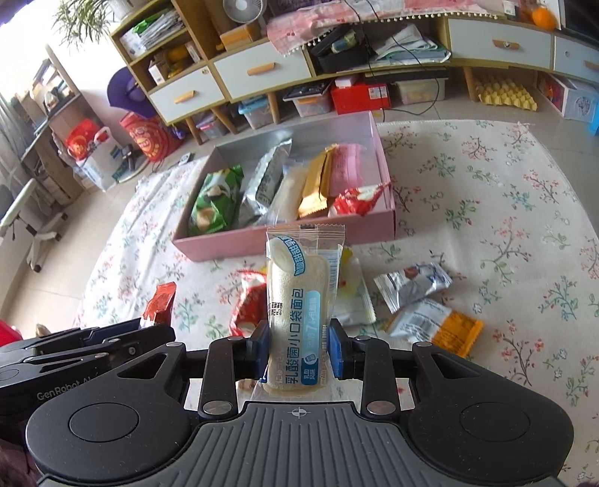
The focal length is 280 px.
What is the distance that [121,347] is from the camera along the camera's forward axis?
0.441 ft

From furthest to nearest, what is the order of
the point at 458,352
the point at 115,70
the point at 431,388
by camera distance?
the point at 115,70 > the point at 458,352 > the point at 431,388

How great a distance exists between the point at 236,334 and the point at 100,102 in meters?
1.994

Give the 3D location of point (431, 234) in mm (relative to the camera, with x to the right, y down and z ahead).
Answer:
(134, -25, 265)

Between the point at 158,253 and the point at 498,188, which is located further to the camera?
the point at 158,253

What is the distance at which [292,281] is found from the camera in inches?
5.61

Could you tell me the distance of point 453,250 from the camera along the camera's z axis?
0.810 feet

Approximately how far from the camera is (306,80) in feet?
3.080

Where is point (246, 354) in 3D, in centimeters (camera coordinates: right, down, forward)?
(-1.9, 3.3, 9.2)

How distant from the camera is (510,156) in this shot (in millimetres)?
284

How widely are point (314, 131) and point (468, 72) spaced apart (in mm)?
924

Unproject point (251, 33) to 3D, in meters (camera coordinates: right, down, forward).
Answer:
(-0.186, -0.860, 0.801)

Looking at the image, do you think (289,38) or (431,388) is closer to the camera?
(431,388)

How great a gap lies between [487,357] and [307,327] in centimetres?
16.6

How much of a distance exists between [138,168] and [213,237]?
5.197 ft

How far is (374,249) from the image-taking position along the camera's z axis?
0.277m

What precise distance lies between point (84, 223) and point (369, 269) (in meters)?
1.943

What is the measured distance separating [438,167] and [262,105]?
40.74 inches

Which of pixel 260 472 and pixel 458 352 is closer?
pixel 260 472

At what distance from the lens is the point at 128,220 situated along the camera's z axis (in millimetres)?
475

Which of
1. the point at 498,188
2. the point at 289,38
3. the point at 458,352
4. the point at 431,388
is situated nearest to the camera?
the point at 431,388

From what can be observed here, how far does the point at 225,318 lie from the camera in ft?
0.926

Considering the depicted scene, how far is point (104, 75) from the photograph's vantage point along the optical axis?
1.106 meters
